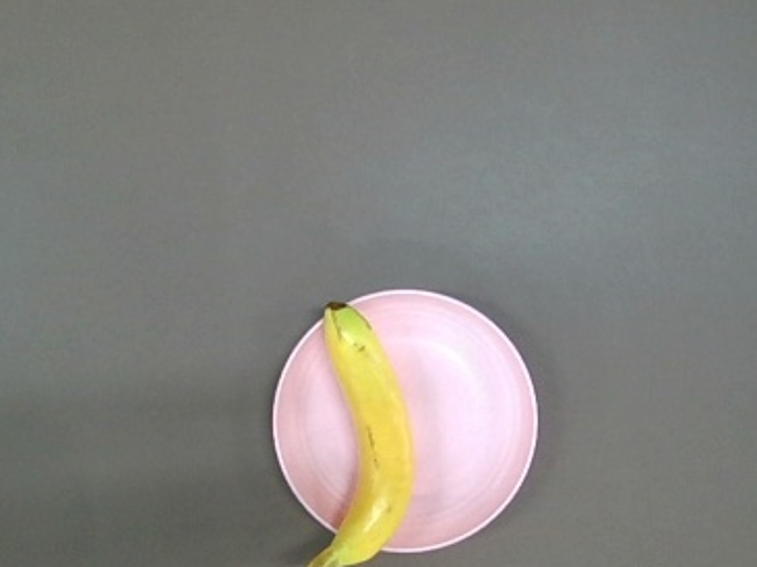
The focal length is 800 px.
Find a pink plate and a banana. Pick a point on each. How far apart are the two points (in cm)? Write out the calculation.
Pink plate: at (464, 379), depth ≈ 61.3 cm
Banana: at (385, 470), depth ≈ 57.9 cm
Offset in the image plane ≈ 8.5 cm
Depth offset = 61.3 - 57.9 = 3.4 cm
Total distance = sqrt(offset in the image plane^2 + depth offset^2) = sqrt(8.5^2 + 3.4^2) = 9.2 cm
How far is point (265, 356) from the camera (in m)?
0.616
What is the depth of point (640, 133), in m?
0.617
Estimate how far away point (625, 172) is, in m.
0.617
